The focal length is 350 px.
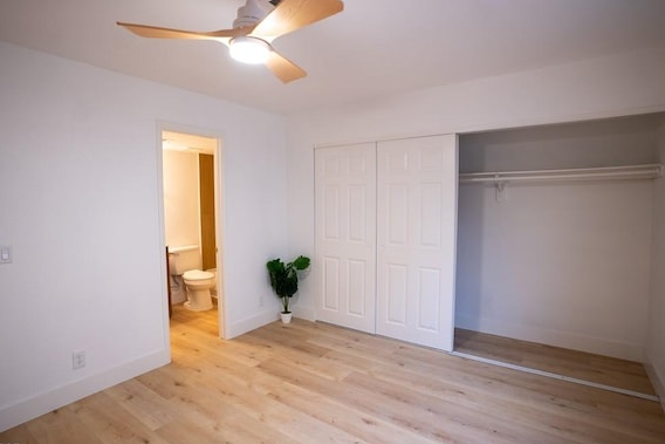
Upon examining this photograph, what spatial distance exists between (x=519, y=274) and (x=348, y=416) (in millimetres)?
2332

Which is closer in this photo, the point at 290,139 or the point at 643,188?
the point at 643,188

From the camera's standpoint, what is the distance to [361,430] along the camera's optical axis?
90.8 inches

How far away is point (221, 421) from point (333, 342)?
4.87ft

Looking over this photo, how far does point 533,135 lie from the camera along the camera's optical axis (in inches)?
139

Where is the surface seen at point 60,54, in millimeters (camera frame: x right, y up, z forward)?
(-1891, 1165, 2396)

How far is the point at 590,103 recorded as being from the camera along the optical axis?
264 centimetres

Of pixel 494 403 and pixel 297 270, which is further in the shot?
pixel 297 270

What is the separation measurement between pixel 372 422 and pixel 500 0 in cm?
262

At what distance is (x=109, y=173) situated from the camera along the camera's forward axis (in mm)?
2731

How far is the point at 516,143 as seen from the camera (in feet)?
11.9

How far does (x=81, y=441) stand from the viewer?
2.20m

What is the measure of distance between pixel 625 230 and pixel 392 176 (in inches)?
83.1

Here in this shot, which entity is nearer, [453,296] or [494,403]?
[494,403]

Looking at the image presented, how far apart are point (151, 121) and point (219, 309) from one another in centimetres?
200

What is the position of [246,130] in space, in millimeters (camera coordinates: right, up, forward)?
(-945, 1005, 3824)

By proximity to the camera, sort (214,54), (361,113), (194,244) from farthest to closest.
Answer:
(194,244) → (361,113) → (214,54)

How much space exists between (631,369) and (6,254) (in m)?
4.85

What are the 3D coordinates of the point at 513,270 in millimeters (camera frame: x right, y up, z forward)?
(1884, -496, 3701)

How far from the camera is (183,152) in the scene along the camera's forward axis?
5060 mm

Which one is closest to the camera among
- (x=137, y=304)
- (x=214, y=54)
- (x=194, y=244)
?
(x=214, y=54)

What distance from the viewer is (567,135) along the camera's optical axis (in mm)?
3377

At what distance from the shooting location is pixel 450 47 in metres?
2.37
